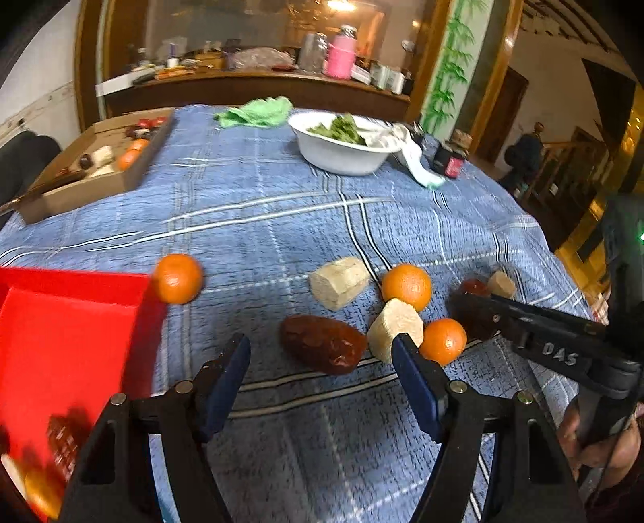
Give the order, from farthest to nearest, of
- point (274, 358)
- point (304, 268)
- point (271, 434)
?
point (304, 268) → point (274, 358) → point (271, 434)

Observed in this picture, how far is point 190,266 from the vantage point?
14.1 cm

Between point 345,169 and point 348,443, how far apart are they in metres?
0.273

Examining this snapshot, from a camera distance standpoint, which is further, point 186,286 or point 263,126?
point 263,126

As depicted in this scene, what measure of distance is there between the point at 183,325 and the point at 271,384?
66mm

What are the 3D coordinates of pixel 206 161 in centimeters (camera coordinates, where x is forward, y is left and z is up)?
(27.2, 14.8, 14.1)

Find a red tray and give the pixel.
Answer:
(60, 334)

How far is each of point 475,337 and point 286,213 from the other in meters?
0.191

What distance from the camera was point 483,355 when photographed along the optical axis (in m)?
0.155

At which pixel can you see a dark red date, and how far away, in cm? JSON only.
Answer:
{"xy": [324, 343], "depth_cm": 12.1}

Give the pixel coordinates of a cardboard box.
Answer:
[93,169]

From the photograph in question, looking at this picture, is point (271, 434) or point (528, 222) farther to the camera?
point (528, 222)

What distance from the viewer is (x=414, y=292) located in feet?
0.498

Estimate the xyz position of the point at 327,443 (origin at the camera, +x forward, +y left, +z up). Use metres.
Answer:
(0.106, -0.003, -0.090)

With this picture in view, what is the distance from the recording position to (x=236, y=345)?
3.85 inches

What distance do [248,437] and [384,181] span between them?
29.2 cm

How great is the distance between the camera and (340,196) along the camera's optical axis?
21.9 cm

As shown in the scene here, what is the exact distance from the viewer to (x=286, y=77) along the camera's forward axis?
55.1 cm

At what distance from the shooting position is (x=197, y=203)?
210 millimetres

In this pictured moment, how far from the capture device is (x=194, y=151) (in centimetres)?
29.1
